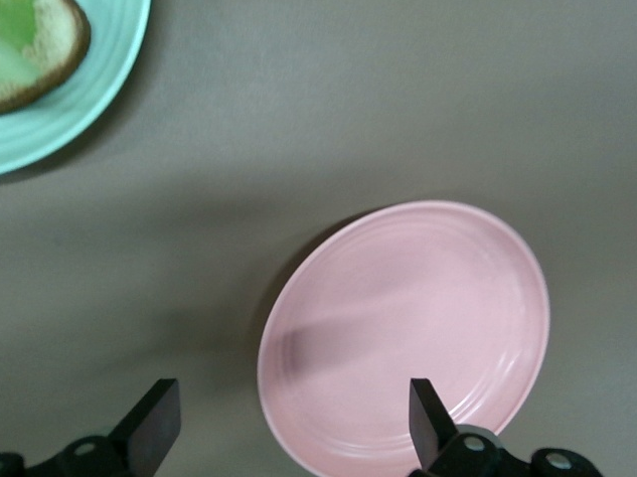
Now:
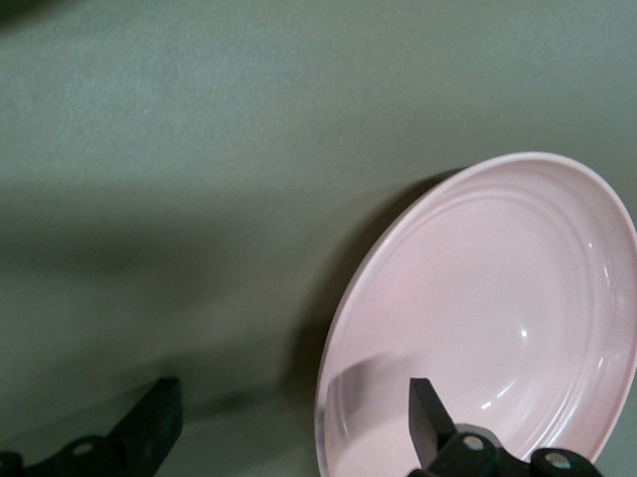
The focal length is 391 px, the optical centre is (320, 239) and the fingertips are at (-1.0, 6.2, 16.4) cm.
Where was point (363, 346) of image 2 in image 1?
[302, 318]
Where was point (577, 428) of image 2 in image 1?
[496, 402]
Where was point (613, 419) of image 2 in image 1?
[524, 397]
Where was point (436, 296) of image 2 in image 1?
[363, 289]
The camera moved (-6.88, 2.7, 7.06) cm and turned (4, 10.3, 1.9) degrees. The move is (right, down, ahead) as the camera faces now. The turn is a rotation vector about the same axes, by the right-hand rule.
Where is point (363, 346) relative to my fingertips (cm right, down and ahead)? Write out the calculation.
Same point in image 1: (302, 318)
Lens distortion: small
Corrected for the turn = (302, 318) rotated by (-4, -10.3, -1.9) degrees = (232, 351)
Shift in x = 232 - 363 = -131 px
Pixels from centre = 232 - 320 = -88 px
Depth = (focal length * move right - pixels from centre * move ahead) / shift = (391 * (-6.88) - (-88) * 7.06) / (-131) = (-2690.08 - (-621.28)) / (-131) = -2068.8 / (-131) = 15.8 cm
Right of the camera = (x - centre x) * depth / focal length = (363 - 320) * 15.8 / 391 = 1.7 cm
Down from the camera = (y - centre y) * depth / focal length = (346 - 239) * 15.8 / 391 = 4.3 cm
From the fingertips = (right, down, depth) - fingertips = (1.7, 4.3, 15.8) - (-1.0, 6.2, 16.4) = (2.7, -1.9, -0.6) cm
Between the fingers? no
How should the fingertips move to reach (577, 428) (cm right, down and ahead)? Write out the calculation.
Same point in image 1: (496, 402)
Lens distortion: small
Corrected for the turn = (496, 402) rotated by (-4, -10.3, -1.9) degrees = (426, 419)
Shift in x = 426 - 577 = -151 px
Pixels from centre = 426 - 320 = 106 px
Depth = (focal length * move right - pixels from centre * move ahead) / shift = (391 * (-6.88) - 106 * 7.06) / (-151) = (-2690.08 - 748.36) / (-151) = -3438.44 / (-151) = 22.8 cm
Right of the camera ≈ 15.2 cm
Down from the camera ≈ 11.1 cm
From the fingertips = (right, down, depth) - fingertips = (15.2, 11.1, 22.8) - (-1.0, 6.2, 16.4) = (16.2, 4.9, 6.4) cm
Between the fingers? no
